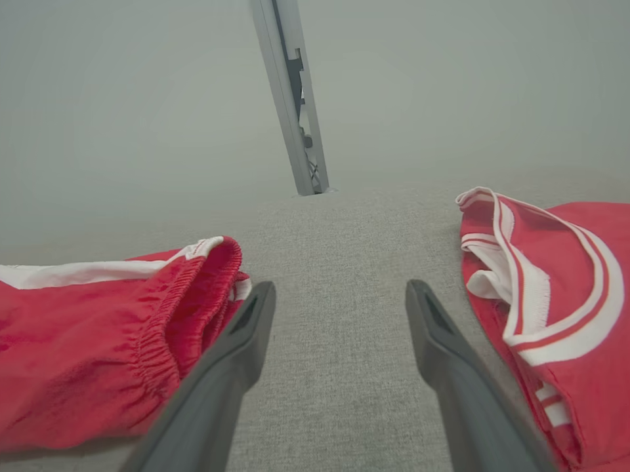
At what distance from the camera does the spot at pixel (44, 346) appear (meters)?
Close to 0.19 meters.
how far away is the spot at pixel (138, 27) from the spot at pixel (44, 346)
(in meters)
Looks like 0.59 meters.
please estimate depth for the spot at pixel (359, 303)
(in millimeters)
Around 221 millimeters.
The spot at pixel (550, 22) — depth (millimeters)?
545 millimeters or so.
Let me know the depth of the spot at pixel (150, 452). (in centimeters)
The spot at pixel (150, 452) sits about 5 centimeters away.
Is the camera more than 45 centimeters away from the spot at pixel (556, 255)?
no
